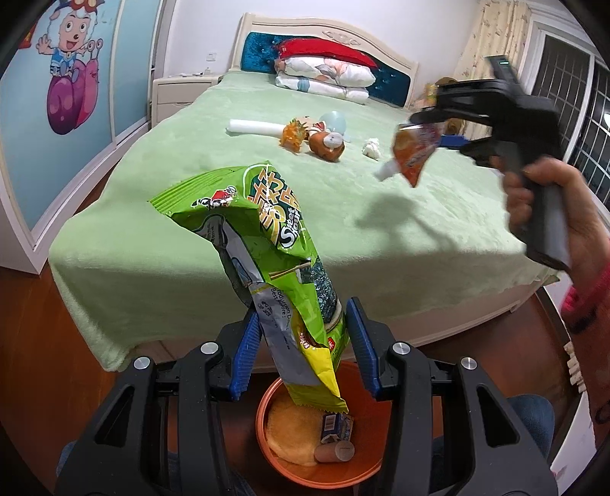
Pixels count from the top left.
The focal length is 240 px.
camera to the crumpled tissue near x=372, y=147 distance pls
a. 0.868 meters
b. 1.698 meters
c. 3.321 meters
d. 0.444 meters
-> d. 0.444 meters
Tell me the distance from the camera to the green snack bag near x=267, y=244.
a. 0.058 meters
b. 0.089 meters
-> b. 0.089 meters
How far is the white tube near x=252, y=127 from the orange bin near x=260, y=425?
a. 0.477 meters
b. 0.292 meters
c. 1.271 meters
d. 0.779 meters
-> a. 0.477 meters
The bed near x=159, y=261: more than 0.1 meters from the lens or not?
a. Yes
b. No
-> a. Yes
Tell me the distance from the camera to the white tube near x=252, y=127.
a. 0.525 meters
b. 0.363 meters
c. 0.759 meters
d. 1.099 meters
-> b. 0.363 meters
